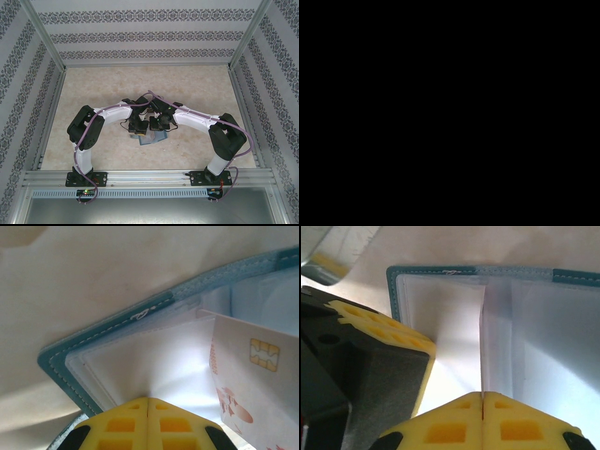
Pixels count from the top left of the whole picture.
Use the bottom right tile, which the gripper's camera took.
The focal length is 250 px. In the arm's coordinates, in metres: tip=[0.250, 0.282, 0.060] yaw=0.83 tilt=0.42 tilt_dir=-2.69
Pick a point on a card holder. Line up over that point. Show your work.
Card holder: pixel (584, 338)
Where the gripper would land: (516, 350)
Gap right in the image ≈ 0.033 m
Gap up in the image ≈ 0.010 m
Image right, in the arm's axes = (cos(yaw), sin(yaw)) = (cos(0.83), sin(0.83)) = (0.675, 0.738)
Image up, in the arm's axes = (-sin(yaw), cos(yaw)) = (-0.738, 0.675)
Move = gap right × image right + gap up × image up = 0.033 × (0.675, 0.738) + 0.010 × (-0.738, 0.675) = (0.015, 0.031) m
Target = tip + move = (0.250, 0.282) + (0.015, 0.031) = (0.265, 0.313) m
Distance to move = √(0.015² + 0.031²) = 0.034 m
Lined up before moving (within 0.02 m)? 0.034 ≥ 0.02, so no
